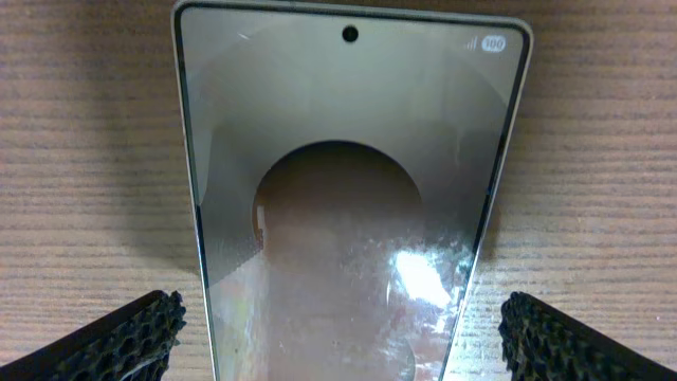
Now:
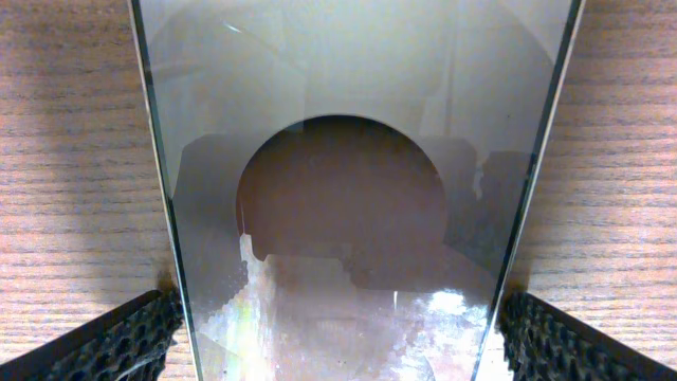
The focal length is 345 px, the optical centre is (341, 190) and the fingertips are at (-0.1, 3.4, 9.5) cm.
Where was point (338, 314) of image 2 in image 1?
[333, 302]
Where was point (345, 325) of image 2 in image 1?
[339, 312]
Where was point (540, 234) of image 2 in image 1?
[502, 238]
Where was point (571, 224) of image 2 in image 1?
[529, 230]
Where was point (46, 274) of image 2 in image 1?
[84, 264]
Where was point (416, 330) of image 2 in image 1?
[398, 316]
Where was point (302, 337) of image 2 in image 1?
[303, 320]
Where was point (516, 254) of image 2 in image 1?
[480, 254]
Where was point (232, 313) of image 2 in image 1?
[245, 300]
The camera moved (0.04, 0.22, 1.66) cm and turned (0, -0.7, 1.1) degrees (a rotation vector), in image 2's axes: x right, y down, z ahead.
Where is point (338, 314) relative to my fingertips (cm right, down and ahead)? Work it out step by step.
In image 1: (333, 302)
Lens distortion: small
Corrected for the turn = (333, 302) rotated by (0, 0.7, -1.1) degrees = (339, 302)
Disparity in y = 302 − 314 = -12 px
Pixels from centre = 302 − 190 = 112 px
Depth = (focal length × move down − pixels from centre × move ahead) / disparity = (345 × 0.22 − 112 × 1.66) / (-12) = (75.9 − 185.92) / (-12) = -110.02 / (-12) = 9.2 cm
Right of the camera = (x − centre x) × depth / focal length = (338 − 341) × 9.2 / 345 = -0.1 cm
Down from the camera = (y − centre y) × depth / focal length = (314 − 190) × 9.2 / 345 = 3.3 cm
From the fingertips = (right, down, depth) − fingertips = (-0.1, 3.3, 9.2) − (-0.1, 3.4, 9.5) = (0.0, -0.1, -0.3) cm
Between the fingers? yes
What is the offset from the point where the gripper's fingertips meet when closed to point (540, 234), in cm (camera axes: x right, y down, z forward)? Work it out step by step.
In image 1: (502, 238)
Lens distortion: small
Corrected for the turn = (502, 238) rotated by (0, 0.7, -1.1) degrees = (508, 235)
Disparity in x = 508 − 540 = -32 px
Pixels from centre = 508 − 341 = 167 px
Depth = (focal length × move right − pixels from centre × move ahead) / disparity = (345 × 0.04 − 167 × 1.66) / (-32) = (13.8 − 277.22) / (-32) = -263.42 / (-32) = 8.2 cm
Right of the camera = (x − centre x) × depth / focal length = (540 − 341) × 8.2 / 345 = 4.7 cm
Down from the camera = (y − centre y) × depth / focal length = (234 − 190) × 8.2 / 345 = 1.0 cm
From the fingertips = (right, down, depth) − fingertips = (4.7, 1.0, 8.2) − (-0.1, 3.4, 9.5) = (4.8, -2.4, -1.3) cm
Between the fingers? no
